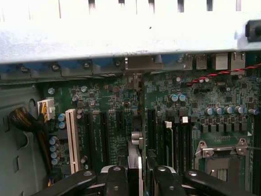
Prompt: What's the depth to point 120,135?
a) 0.695 m b) 0.401 m c) 0.133 m d) 0.231 m
Response: d) 0.231 m

Prompt: I'd like the distance from the camera to the processor socket at 220,162.
a) 0.404 m b) 0.679 m c) 0.240 m
Response: c) 0.240 m

Prompt: camera to point 214,126 distance pls
a) 0.484 m b) 0.231 m c) 1.016 m d) 2.131 m
Response: b) 0.231 m

